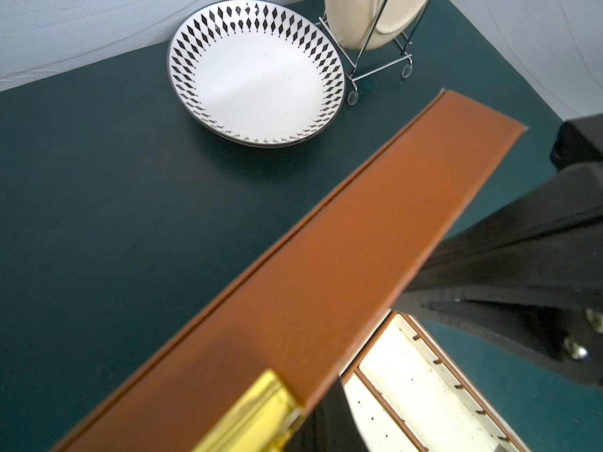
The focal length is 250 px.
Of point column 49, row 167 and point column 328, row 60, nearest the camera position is point column 49, row 167.
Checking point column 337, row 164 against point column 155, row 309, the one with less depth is point column 155, row 309.
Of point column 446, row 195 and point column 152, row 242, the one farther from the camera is point column 152, row 242.
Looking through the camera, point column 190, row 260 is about 26.2 centimetres away.
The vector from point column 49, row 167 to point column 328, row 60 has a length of 33.3 centimetres.
